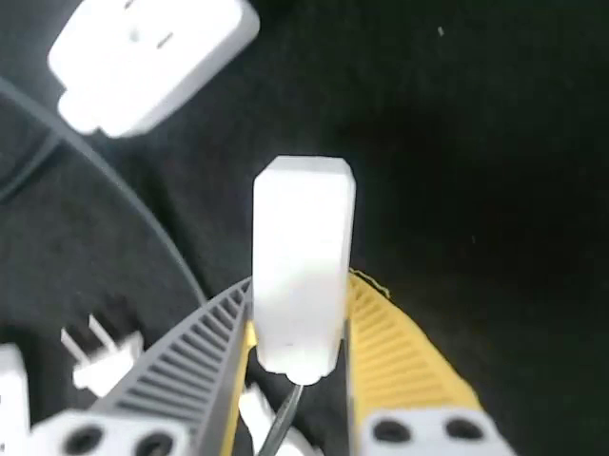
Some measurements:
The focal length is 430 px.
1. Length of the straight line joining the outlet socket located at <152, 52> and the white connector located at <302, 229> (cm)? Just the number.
5.9
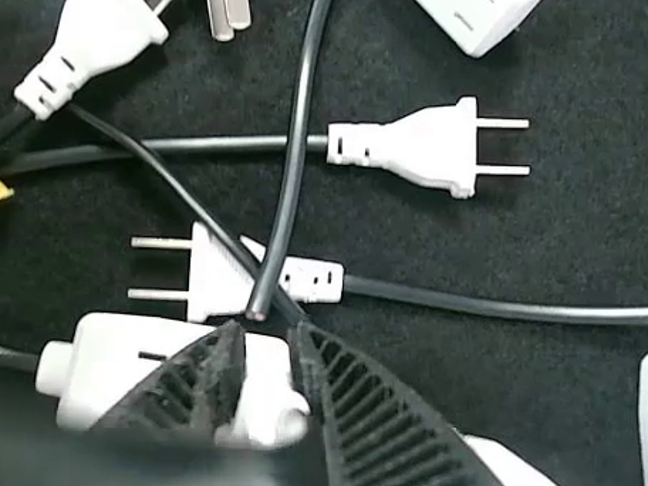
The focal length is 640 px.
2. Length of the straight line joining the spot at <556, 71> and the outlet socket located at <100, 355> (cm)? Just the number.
14.5
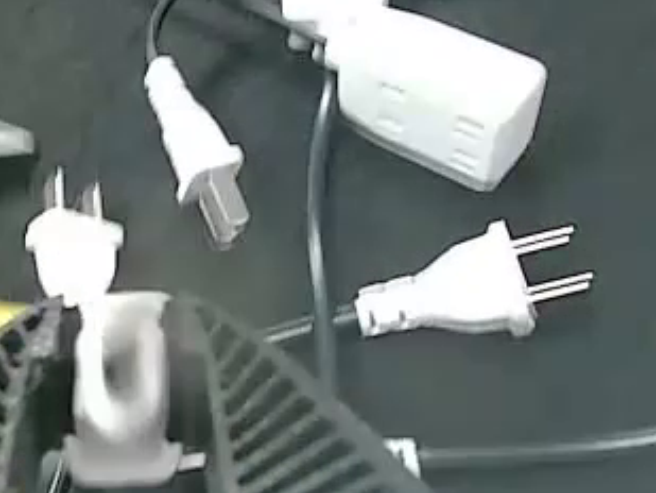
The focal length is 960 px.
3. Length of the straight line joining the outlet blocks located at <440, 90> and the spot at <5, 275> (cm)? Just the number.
12.7
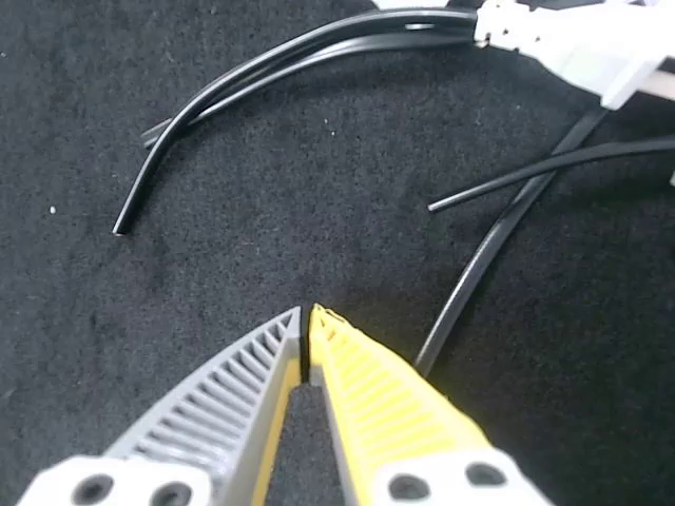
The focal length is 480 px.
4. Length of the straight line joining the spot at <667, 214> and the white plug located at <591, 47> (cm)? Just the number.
4.7
